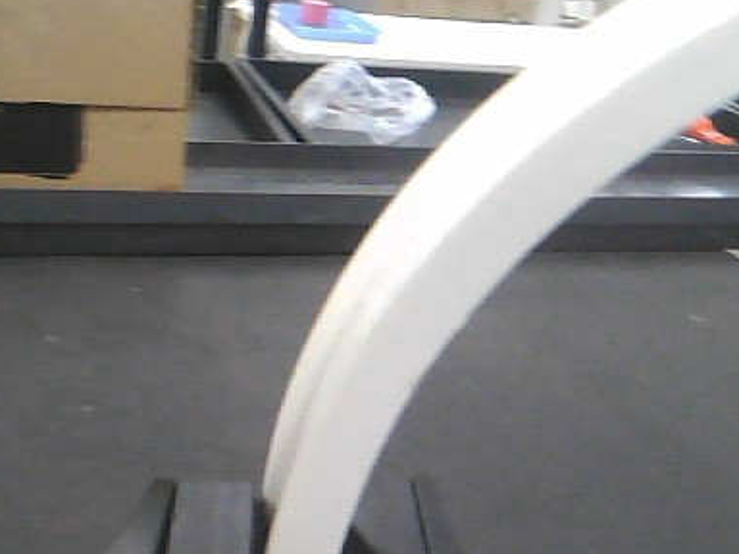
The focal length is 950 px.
Query: Please compute the straight-line distance between point (297, 166) and the PVC pipe located at (509, 179).
[A] 1934mm
[B] 1225mm
Result: B
Query: Which object lies further away from the lens, point (149, 229) or the PVC pipe located at (509, 179)?
[A] the PVC pipe located at (509, 179)
[B] point (149, 229)
Result: B
Query: Any idea how far point (287, 206) is from point (149, 229)?
[A] 149mm
[B] 47mm
[C] 84mm
[D] 26mm
Result: A
